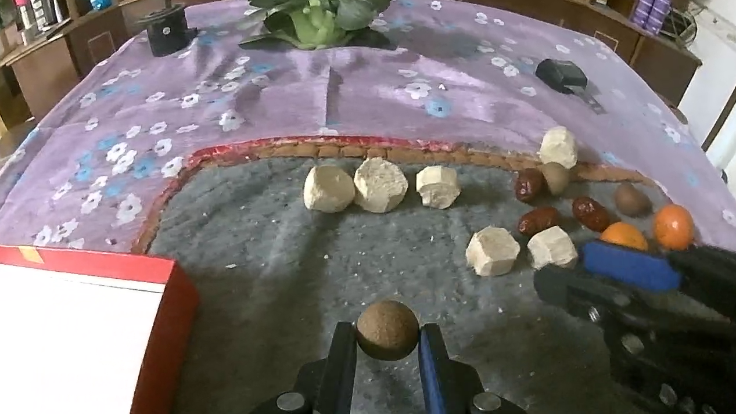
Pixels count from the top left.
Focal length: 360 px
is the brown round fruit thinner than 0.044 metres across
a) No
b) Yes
b) Yes
